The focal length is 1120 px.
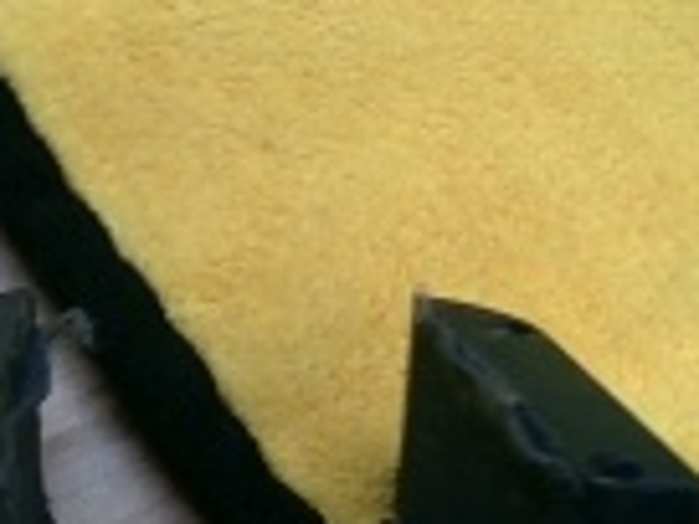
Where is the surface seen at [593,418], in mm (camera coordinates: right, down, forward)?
(16, 11, 82)

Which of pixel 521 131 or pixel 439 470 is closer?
pixel 439 470

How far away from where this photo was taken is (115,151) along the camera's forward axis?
0.423 ft

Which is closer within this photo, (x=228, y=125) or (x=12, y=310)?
(x=12, y=310)

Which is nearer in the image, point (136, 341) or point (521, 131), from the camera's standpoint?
point (136, 341)

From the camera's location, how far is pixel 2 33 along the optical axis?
0.13m

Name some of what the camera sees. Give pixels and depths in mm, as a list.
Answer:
- cloth (567, 89): 151 mm

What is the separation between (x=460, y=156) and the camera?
0.462 ft

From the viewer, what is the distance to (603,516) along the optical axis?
0.07 m

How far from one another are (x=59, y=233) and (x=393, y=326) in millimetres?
38

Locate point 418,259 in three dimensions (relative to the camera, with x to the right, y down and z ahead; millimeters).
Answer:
(7, 0, 132)

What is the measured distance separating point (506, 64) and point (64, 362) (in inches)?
2.74

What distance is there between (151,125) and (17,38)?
20 millimetres

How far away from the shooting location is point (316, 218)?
0.13m

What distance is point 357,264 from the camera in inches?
5.09

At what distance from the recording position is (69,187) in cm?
12.5

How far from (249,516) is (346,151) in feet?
0.16

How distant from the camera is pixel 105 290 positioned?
119mm
